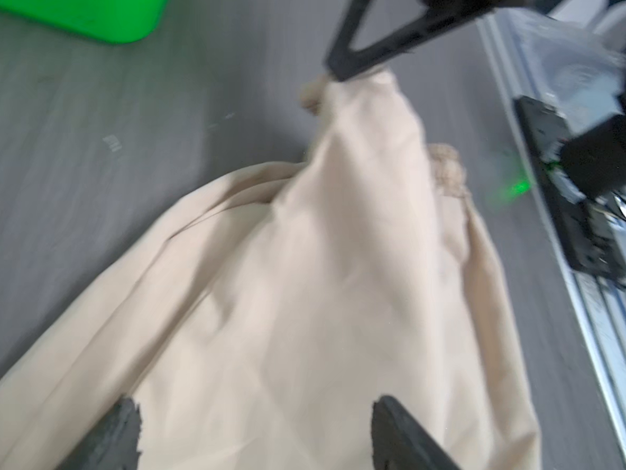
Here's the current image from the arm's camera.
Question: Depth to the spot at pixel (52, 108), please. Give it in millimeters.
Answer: About 201 millimeters.

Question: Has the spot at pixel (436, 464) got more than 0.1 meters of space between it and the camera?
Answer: No.

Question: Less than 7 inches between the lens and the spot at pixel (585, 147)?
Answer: No.

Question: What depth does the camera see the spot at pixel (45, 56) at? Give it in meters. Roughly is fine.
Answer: About 0.21 meters.

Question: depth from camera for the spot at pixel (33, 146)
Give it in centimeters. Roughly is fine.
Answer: About 19 centimeters.

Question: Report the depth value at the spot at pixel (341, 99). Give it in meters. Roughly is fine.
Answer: About 0.20 meters.

